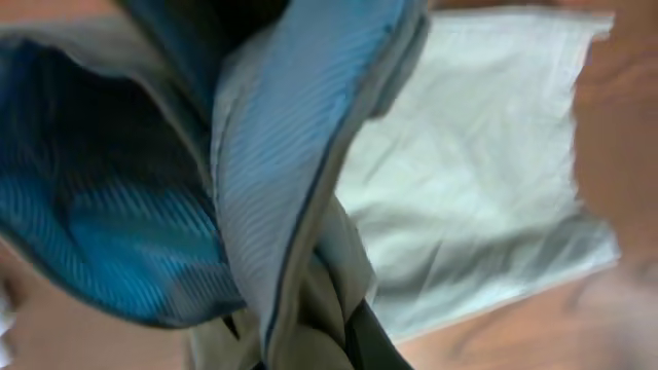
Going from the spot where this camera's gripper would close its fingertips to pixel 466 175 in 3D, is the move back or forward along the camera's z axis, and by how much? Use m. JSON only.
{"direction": "forward", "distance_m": 0.218}

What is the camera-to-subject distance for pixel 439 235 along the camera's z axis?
314 mm

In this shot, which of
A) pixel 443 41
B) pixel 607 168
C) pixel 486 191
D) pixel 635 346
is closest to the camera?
pixel 443 41

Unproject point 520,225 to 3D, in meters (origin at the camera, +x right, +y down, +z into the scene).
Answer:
(0.189, 0.040, 0.332)

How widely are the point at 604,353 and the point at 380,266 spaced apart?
298 millimetres

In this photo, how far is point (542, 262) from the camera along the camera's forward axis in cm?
34.2

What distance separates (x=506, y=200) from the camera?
32.6cm

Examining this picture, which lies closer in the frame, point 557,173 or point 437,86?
point 437,86

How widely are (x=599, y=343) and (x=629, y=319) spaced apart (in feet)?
0.152

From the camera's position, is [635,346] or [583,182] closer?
[583,182]

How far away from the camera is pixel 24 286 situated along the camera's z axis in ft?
0.804

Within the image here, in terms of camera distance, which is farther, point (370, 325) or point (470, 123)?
point (470, 123)

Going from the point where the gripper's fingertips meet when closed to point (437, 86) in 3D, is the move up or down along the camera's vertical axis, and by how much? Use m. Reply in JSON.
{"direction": "up", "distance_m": 0.121}

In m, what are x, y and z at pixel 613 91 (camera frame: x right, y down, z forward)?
(0.288, -0.095, 0.337)

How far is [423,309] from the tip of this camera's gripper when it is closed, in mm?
256

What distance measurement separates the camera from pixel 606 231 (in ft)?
1.171

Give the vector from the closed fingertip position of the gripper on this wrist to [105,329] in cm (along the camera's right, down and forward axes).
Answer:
(-17.7, 8.0, 16.5)

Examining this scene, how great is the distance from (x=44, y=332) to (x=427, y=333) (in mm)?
321

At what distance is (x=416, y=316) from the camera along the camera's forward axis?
0.319 m

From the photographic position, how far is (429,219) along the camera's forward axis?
0.310 meters

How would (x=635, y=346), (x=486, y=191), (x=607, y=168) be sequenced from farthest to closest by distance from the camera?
(x=635, y=346), (x=607, y=168), (x=486, y=191)

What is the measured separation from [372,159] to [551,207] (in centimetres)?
20.0

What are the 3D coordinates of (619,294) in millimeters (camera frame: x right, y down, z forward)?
(323, 123, 371)

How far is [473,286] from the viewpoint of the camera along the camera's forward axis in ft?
1.079

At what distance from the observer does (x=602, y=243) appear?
35.7 centimetres

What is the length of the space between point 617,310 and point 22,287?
57.0 cm

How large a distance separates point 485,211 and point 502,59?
143 millimetres
